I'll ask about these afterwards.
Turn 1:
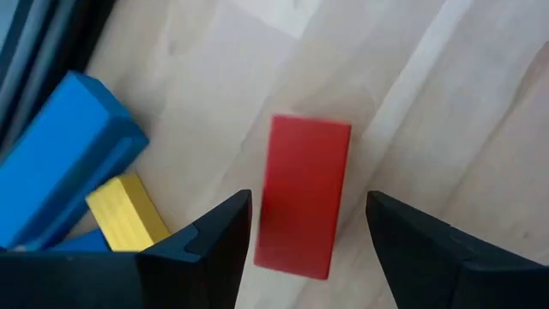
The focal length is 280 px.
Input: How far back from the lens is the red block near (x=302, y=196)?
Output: 4.1 in
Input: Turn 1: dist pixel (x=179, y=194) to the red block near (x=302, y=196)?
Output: 2.9 in
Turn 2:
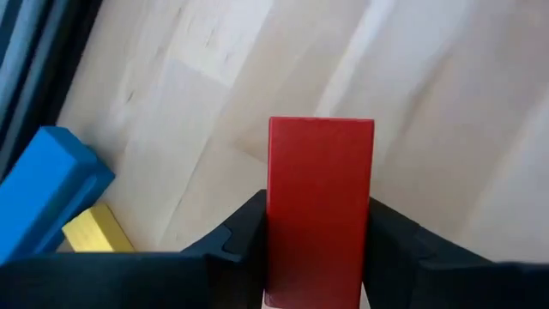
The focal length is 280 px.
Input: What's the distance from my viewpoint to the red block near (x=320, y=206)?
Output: 3.1 in
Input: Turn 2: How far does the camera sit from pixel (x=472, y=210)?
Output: 5.5 in
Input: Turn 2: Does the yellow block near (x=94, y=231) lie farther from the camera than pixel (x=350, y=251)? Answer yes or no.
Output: yes
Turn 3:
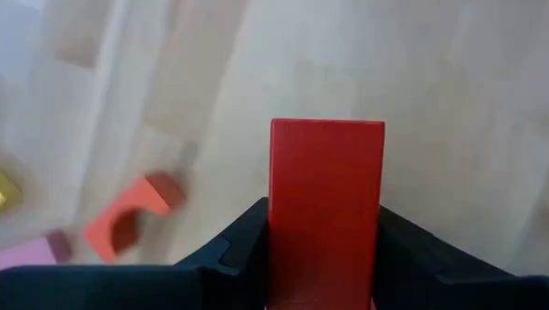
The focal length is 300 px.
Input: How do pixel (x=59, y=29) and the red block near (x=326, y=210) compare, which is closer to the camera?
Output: the red block near (x=326, y=210)
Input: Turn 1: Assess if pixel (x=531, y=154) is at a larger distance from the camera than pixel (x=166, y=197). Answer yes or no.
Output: no
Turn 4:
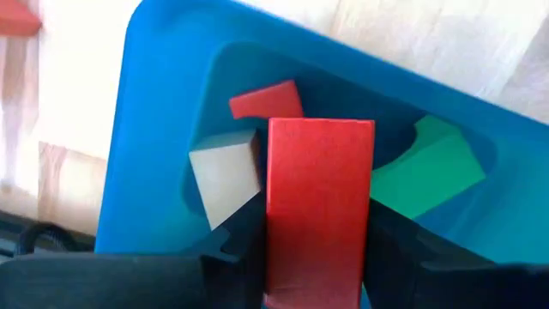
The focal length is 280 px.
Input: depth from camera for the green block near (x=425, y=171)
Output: 5.4 in
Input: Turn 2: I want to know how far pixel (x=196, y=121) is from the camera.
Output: 6.4 in
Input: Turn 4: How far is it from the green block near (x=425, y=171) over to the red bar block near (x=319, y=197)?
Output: 3.3 in
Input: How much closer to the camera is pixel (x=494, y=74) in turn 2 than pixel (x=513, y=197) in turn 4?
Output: 1.2 in
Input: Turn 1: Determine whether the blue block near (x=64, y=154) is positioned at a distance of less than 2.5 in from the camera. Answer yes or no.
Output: no
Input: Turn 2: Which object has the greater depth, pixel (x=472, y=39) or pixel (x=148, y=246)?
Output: pixel (x=148, y=246)
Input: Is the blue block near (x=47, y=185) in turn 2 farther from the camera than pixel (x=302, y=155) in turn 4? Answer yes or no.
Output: yes
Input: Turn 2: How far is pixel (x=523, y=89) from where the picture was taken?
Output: 5.2 in
